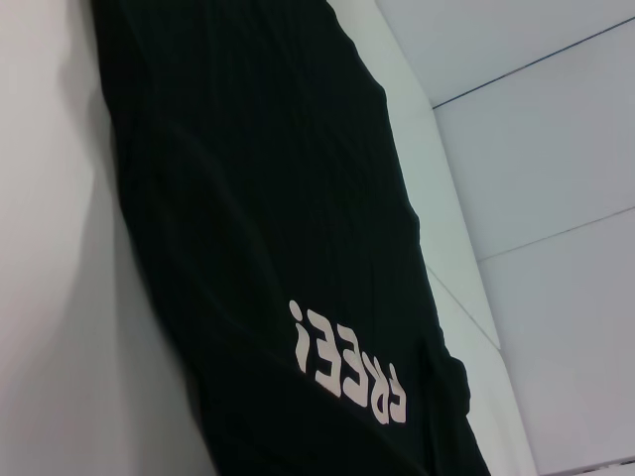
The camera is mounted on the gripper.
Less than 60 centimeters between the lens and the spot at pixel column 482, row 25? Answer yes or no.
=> no
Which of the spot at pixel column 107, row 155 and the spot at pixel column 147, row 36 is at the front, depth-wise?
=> the spot at pixel column 107, row 155
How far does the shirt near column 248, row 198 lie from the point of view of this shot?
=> approx. 34.9 centimeters
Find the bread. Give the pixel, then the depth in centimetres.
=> The camera can't see the bread from here.
